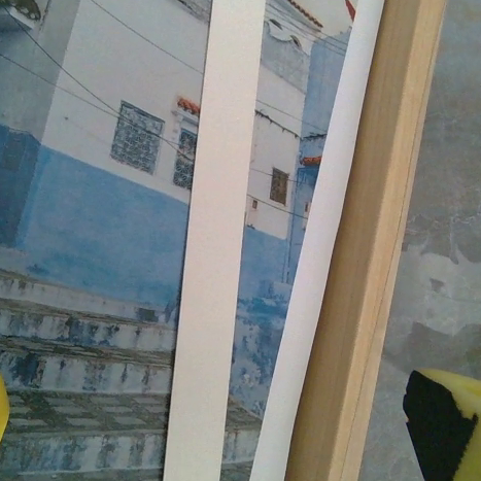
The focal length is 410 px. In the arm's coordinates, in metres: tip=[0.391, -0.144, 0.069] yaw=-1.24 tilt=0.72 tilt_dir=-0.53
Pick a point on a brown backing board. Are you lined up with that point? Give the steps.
Brown backing board: at (344, 361)
Where the gripper would land, going straight down: (120, 343)
Gap right in the image ≈ 0.088 m
Gap up in the image ≈ -0.017 m
Image right, in the arm's axes = (cos(yaw), sin(yaw)) = (cos(-1.24), sin(-1.24)) = (0.325, -0.946)
Image up, in the arm's axes = (-sin(yaw), cos(yaw)) = (0.946, 0.325)
Move = gap right · image right + gap up · image up = 0.088 · (0.325, -0.946) + (-0.017) · (0.946, 0.325) = (0.013, -0.089) m
New position = tip + move = (0.391, -0.144) + (0.013, -0.089) = (0.404, -0.233) m
Length of the move = √(0.013² + (-0.089)²) = 0.090 m
Lined up (within 0.02 m)? 0.090 ≥ 0.02, so no
